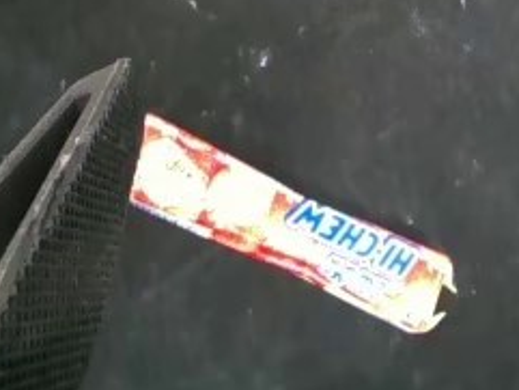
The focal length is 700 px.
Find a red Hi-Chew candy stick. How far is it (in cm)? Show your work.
Location: (199, 188)
Opposite edges: (272, 264), (302, 200)
Size in pixels = sqrt((302 - 272)^2 + (264 - 200)^2) = 71 px
Actual size: about 2.6 cm
Depth = focal length * actual size / size in pixels = 700 * 2.6 / 71 = 25.6 cm
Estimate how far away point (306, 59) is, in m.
0.287
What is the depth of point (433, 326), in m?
0.266
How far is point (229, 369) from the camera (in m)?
0.241
